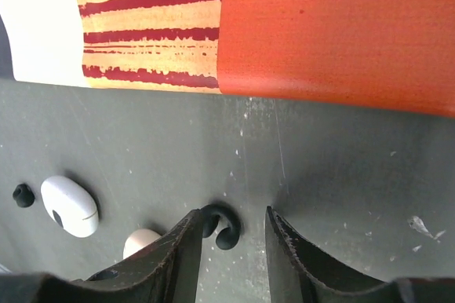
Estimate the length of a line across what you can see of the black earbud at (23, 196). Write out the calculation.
Real size ≈ 2.5 cm
Endpoints: (16, 186), (29, 205)
Size in the image = √((29 − 16)² + (205 − 186)²) = 23 px
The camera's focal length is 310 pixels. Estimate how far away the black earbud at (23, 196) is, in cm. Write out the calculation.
Distance from the camera = focal length × real size ÷ size in the image = 310 × 2.5 ÷ 23 = 33.7 cm
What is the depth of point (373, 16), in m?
0.09
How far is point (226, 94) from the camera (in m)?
0.12
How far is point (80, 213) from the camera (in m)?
0.23
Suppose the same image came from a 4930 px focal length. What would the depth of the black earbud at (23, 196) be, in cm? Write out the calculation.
Distance from the camera = focal length × real size ÷ size in the image = 4930 × 2.5 ÷ 23 = 535.9 cm
